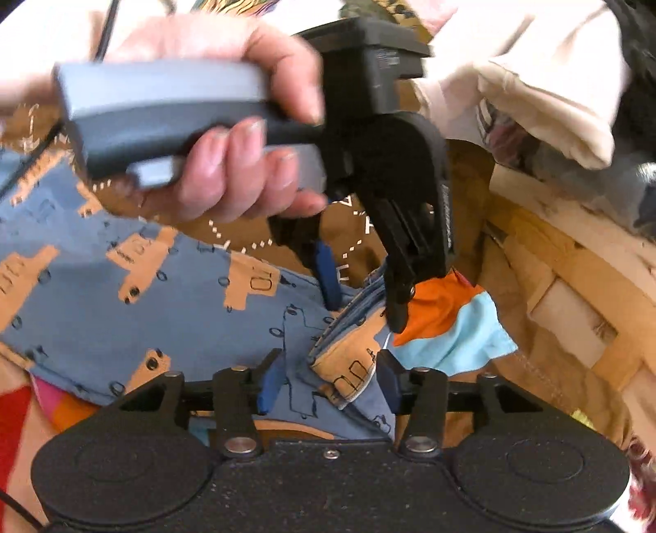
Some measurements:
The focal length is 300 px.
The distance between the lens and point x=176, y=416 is 6 cm.
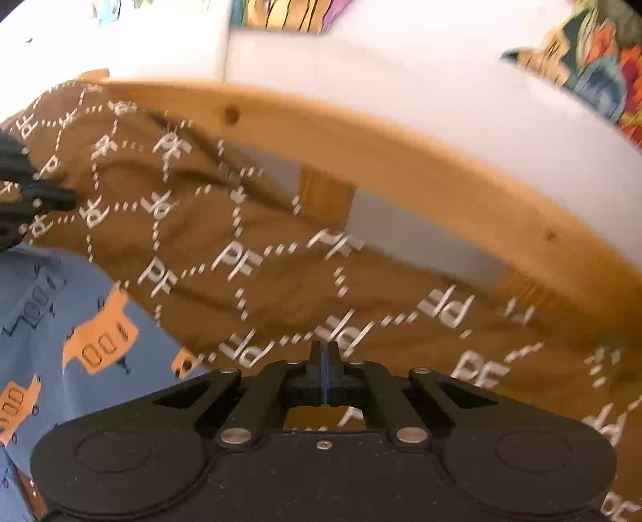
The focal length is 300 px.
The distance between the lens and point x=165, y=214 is 24 cm.
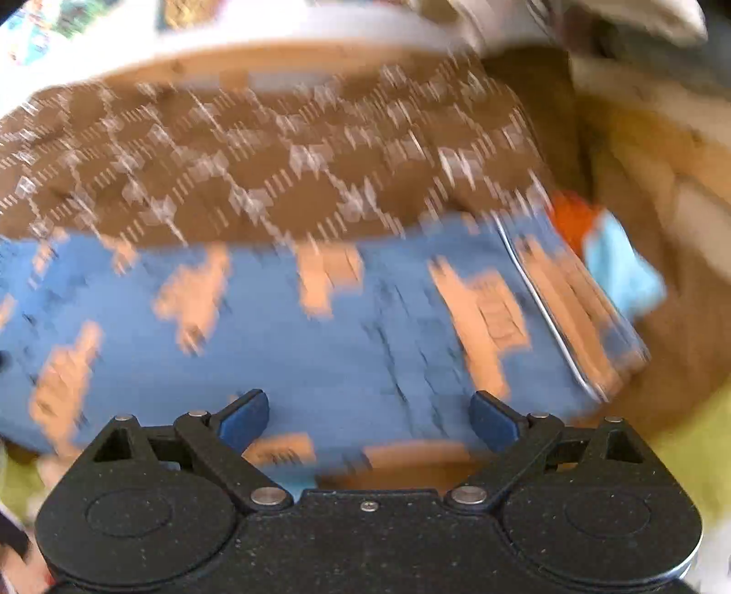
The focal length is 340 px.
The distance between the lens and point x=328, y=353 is 18 cm.
